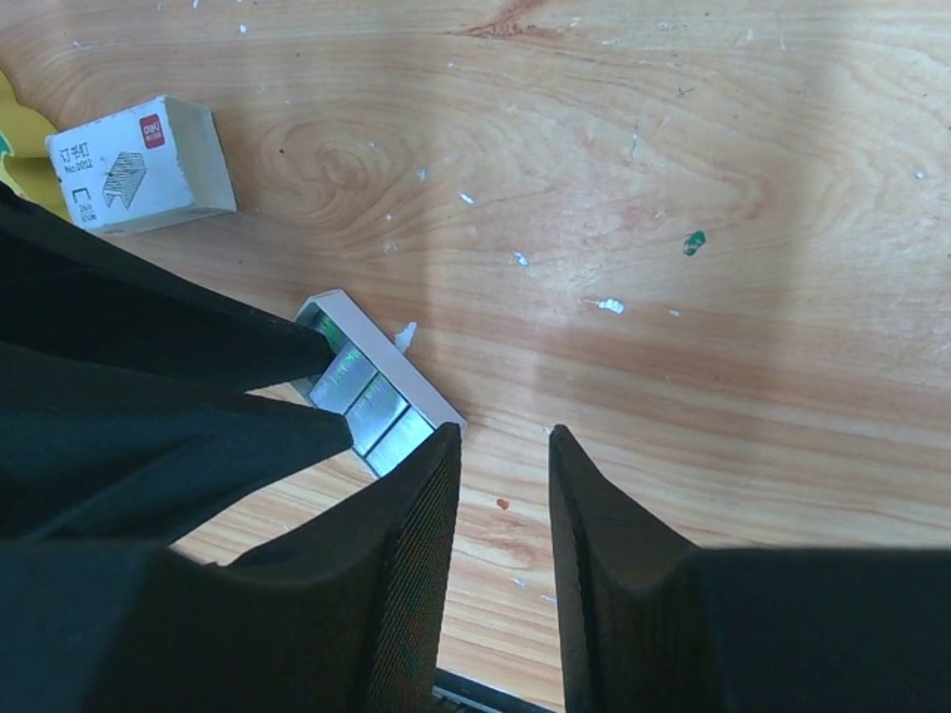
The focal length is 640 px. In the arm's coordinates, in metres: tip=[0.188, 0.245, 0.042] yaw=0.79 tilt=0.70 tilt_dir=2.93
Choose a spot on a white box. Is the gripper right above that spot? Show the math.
White box: pixel (138, 162)
Spot straight below the gripper: (549, 398)
Error right in the picture ≈ -0.121 m
Error up in the picture ≈ 0.061 m
Picture right, in the arm's axes = (cos(yaw), sin(yaw)) = (cos(0.79), sin(0.79)) = (0.704, 0.710)
Picture up, in the arm's axes = (-sin(yaw), cos(yaw)) = (-0.710, 0.704)
Move = error right · picture right + error up · picture up = -0.121 · (0.704, 0.710) + 0.061 · (-0.710, 0.704) = (-0.128, -0.043) m
Target = tip + move = (0.188, 0.245) + (-0.128, -0.043) = (0.060, 0.202) m
Length of the move = √((-0.128)² + (-0.043)²) = 0.135 m
Lined up (within 0.02 m)? 0.135 ≥ 0.02, so no
